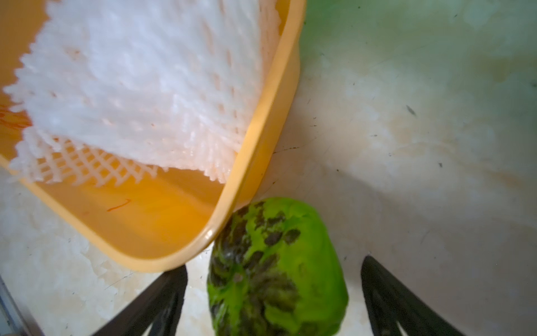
Operator: The yellow tray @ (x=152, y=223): left or right of the hand?
Robot: left
Operator: Along the tool's pointing axis, how far past the tip is the yellow tray? [metres]
Robot: 0.022 meters
